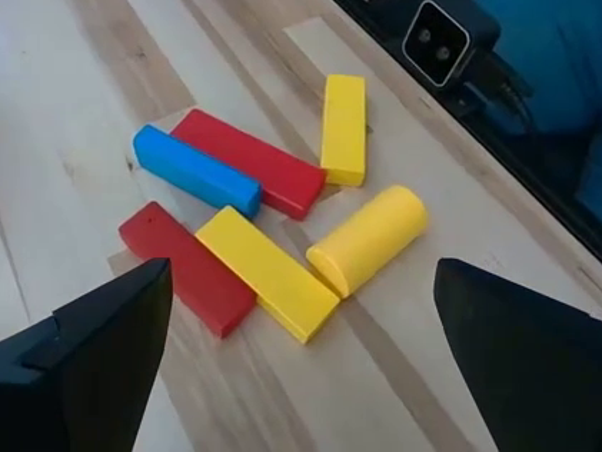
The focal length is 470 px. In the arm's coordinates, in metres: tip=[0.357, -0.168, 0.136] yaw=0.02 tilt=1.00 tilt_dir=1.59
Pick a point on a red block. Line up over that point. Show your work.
Red block: pixel (290, 179)
Spot straight below the gripper: (288, 407)
Error right in the picture: about 0.003 m
Error up in the picture: about 0.111 m
Picture right, in the arm's axes = (cos(yaw), sin(yaw)) = (cos(0.02), sin(0.02)) = (1.000, 0.020)
Picture up, in the arm's axes = (-sin(yaw), cos(yaw)) = (-0.020, 1.000)
Move = error right * picture right + error up * picture up = 0.003 * (1.000, 0.020) + 0.111 * (-0.020, 1.000) = (0.001, 0.111) m
New position = tip + move = (0.357, -0.168) + (0.001, 0.111) = (0.358, -0.057) m
Distance to move = sqrt(0.001^2 + 0.111^2) = 0.111 m
Already lined up (within 0.02 m)? 0.111 >= 0.02, so no
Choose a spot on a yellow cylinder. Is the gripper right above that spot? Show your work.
Yellow cylinder: pixel (366, 242)
Spot straight below the gripper: (288, 407)
Error right in the picture: about 0.038 m
Error up in the picture: about 0.066 m
Picture right, in the arm's axes = (cos(yaw), sin(yaw)) = (cos(0.02), sin(0.02)) = (1.000, 0.020)
Picture up, in the arm's axes = (-sin(yaw), cos(yaw)) = (-0.020, 1.000)
Move = error right * picture right + error up * picture up = 0.038 * (1.000, 0.020) + 0.066 * (-0.020, 1.000) = (0.037, 0.067) m
New position = tip + move = (0.357, -0.168) + (0.037, 0.067) = (0.394, -0.101) m
Distance to move = sqrt(0.037^2 + 0.067^2) = 0.077 m
Lined up (within 0.02 m)? 0.077 >= 0.02, so no
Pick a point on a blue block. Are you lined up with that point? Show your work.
Blue block: pixel (169, 158)
Spot straight below the gripper: (288, 407)
Error right in the picture: about -0.062 m
Error up in the picture: about 0.116 m
Picture right, in the arm's axes = (cos(yaw), sin(yaw)) = (cos(0.02), sin(0.02)) = (1.000, 0.020)
Picture up, in the arm's axes = (-sin(yaw), cos(yaw)) = (-0.020, 1.000)
Move = error right * picture right + error up * picture up = -0.062 * (1.000, 0.020) + 0.116 * (-0.020, 1.000) = (-0.064, 0.115) m
New position = tip + move = (0.357, -0.168) + (-0.064, 0.115) = (0.293, -0.053) m
Distance to move = sqrt((-0.064)^2 + 0.115^2) = 0.132 m
Lined up (within 0.02 m)? 0.132 >= 0.02, so no
